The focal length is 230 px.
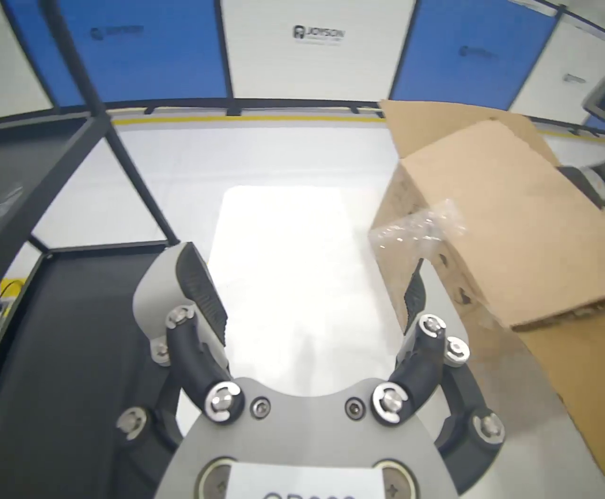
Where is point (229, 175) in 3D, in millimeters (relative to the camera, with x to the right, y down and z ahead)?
(-517, -491, 1468)

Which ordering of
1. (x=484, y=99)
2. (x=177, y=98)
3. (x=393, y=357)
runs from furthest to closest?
(x=484, y=99) > (x=177, y=98) > (x=393, y=357)

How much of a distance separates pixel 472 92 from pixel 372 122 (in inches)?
44.13

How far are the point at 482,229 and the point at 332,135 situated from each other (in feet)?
6.287

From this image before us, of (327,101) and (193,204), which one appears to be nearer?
(193,204)

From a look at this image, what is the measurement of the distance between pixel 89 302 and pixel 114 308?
7.1cm

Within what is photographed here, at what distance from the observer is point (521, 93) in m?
2.170

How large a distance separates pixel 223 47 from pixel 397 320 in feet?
7.177

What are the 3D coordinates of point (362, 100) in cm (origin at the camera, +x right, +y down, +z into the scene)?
(51.8, -141.2, 209.7)

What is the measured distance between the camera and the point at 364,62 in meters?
1.856

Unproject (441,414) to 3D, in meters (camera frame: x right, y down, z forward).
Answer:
(0.164, 0.203, 0.264)

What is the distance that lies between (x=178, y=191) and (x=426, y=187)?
4.730 feet

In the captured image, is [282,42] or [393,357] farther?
[282,42]

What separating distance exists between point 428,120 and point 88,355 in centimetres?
79.3

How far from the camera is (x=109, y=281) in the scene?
55.5 cm

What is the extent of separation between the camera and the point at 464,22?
65.91 inches

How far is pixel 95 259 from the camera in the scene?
590 mm

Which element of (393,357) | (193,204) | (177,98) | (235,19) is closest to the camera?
(393,357)

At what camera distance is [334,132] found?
1.920 meters

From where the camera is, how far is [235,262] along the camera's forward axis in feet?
1.222

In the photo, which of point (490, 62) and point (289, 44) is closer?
point (289, 44)

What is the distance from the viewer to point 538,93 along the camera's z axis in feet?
7.097

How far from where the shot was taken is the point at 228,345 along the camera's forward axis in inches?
11.64
